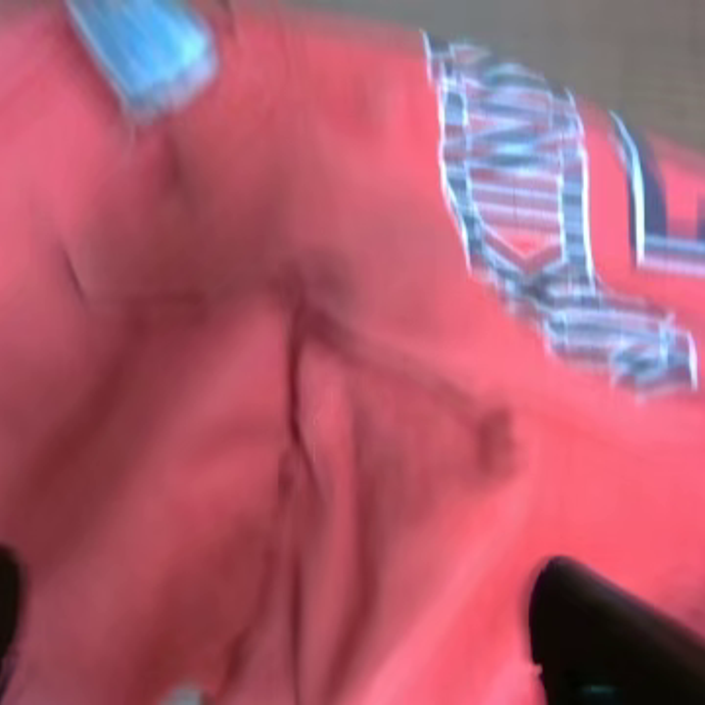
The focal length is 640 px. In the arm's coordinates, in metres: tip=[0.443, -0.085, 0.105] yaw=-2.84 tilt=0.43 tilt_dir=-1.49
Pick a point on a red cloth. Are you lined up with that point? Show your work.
Red cloth: pixel (185, 378)
Going straight down, the gripper lands at: (244, 450)
Gap right in the picture ≈ -0.018 m
Gap up in the picture ≈ 0.021 m
Picture right, in the arm's axes = (cos(yaw), sin(yaw)) = (cos(-2.84), sin(-2.84)) = (-0.955, -0.297)
Picture up, in the arm's axes = (-sin(yaw), cos(yaw)) = (0.297, -0.955)
Move = gap right × picture right + gap up × picture up = -0.018 × (-0.955, -0.297) + 0.021 × (0.297, -0.955) = (0.023, -0.015) m
Target = tip + move = (0.443, -0.085) + (0.023, -0.015) = (0.466, -0.100) m
Distance to move = √(0.023² + (-0.015)²) = 0.027 m
Lined up (within 0.02 m)? 0.027 ≥ 0.02, so no
